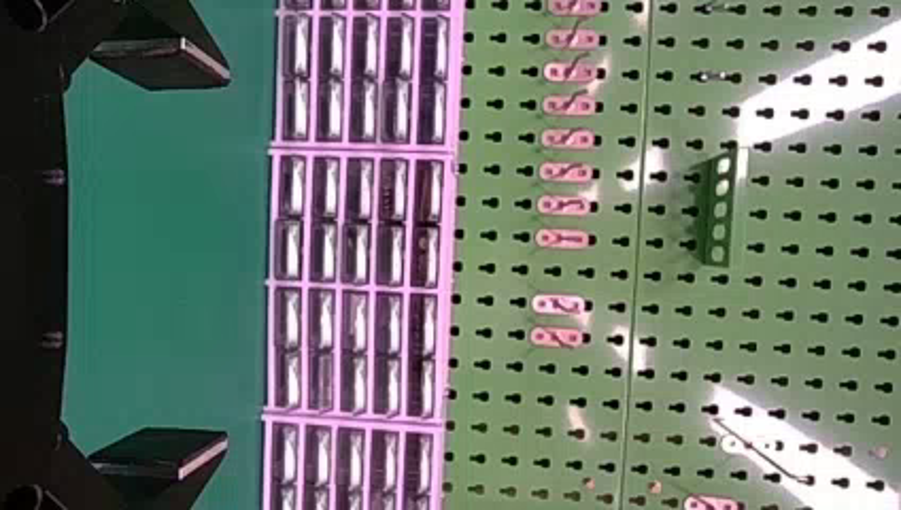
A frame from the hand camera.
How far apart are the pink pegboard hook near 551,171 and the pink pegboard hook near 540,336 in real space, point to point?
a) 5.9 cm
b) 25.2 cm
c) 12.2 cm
b
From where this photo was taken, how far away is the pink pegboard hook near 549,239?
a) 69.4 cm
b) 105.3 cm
a
